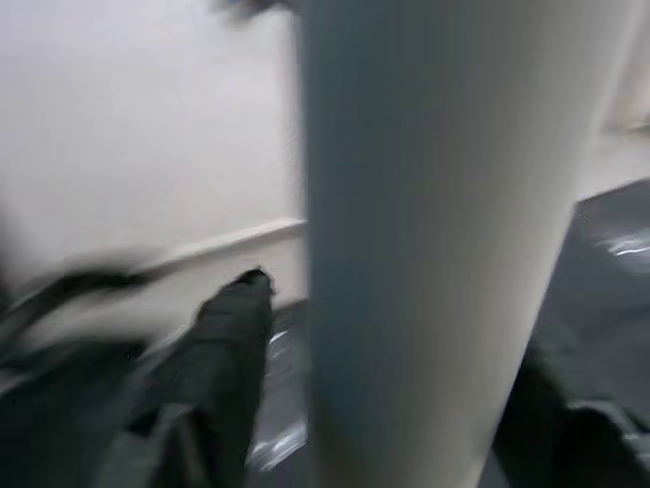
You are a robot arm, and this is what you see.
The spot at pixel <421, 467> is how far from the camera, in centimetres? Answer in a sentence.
From where the picture was taken, the spot at pixel <421, 467> is about 6.8 cm away.
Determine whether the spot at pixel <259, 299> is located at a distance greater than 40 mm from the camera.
yes
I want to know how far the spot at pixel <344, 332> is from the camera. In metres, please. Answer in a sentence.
The z-distance from the camera to the spot at pixel <344, 332> is 0.062 m.
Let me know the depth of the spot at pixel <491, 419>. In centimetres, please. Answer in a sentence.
In this image, the depth of the spot at pixel <491, 419> is roughly 6.7 cm.
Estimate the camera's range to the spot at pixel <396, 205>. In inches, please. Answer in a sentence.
From where the picture was taken, the spot at pixel <396, 205> is about 2.1 in away.
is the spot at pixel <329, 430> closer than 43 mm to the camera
no
